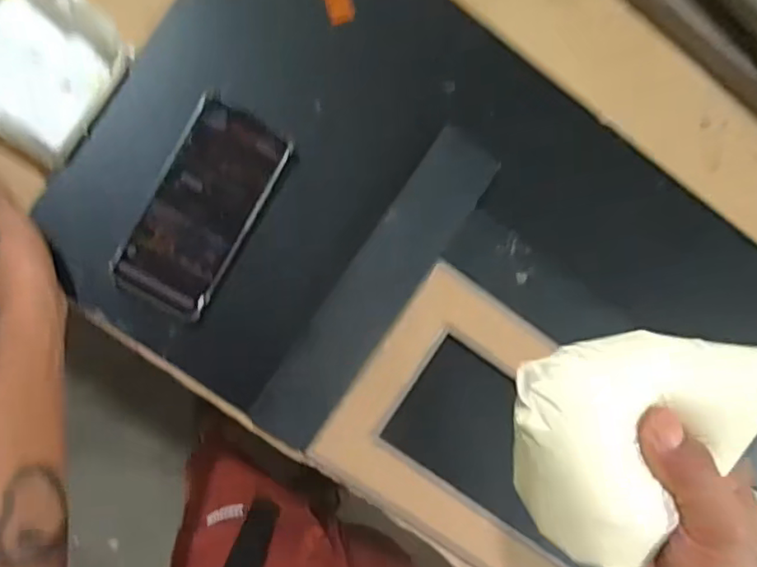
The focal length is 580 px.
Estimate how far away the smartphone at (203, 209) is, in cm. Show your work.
Opposite edges: (253, 115), (152, 300)
Physical size parallel to the image plane ≈ 16.3 cm
Size in pixels = √((253 − 152)² + (300 − 115)²) = 211 px
Depth = focal length × physical size ÷ size in pixels = 580 × 16.3 ÷ 211 = 44.8 cm
